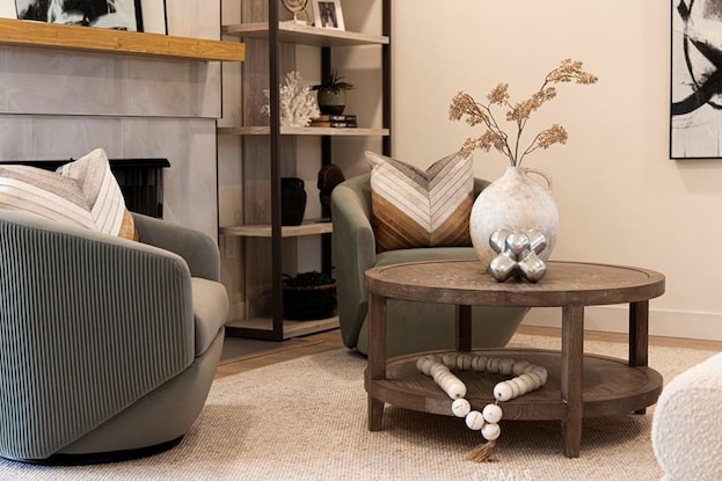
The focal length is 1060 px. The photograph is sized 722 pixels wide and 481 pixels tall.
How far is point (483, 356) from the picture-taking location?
11.4 ft

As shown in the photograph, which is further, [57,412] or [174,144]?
[174,144]

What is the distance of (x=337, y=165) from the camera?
587 centimetres

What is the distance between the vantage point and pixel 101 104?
170 inches

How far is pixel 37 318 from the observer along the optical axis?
2.74 metres

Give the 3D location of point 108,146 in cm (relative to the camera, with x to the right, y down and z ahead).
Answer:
(-104, -39, 438)

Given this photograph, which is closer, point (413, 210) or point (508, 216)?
point (508, 216)

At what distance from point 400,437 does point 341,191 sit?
148cm

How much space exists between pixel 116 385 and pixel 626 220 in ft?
9.75

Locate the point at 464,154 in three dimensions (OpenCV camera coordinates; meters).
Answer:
(0.36, -0.30, 3.68)

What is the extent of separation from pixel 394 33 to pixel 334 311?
154cm

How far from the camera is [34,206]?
3.01m

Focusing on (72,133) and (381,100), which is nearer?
(72,133)

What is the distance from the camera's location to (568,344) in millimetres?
2946

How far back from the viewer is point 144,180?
178 inches

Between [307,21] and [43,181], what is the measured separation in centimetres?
273

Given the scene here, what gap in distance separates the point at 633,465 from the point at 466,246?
178 centimetres

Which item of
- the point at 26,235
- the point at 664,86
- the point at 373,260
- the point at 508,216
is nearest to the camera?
the point at 26,235

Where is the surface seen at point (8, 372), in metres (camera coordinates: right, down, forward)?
(-0.92, 0.34, 2.76)

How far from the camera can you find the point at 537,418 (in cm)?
295

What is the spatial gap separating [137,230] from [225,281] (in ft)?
5.44

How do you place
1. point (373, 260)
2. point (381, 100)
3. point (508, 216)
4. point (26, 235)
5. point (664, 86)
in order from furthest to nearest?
point (381, 100)
point (664, 86)
point (373, 260)
point (508, 216)
point (26, 235)

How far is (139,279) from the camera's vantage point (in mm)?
2788
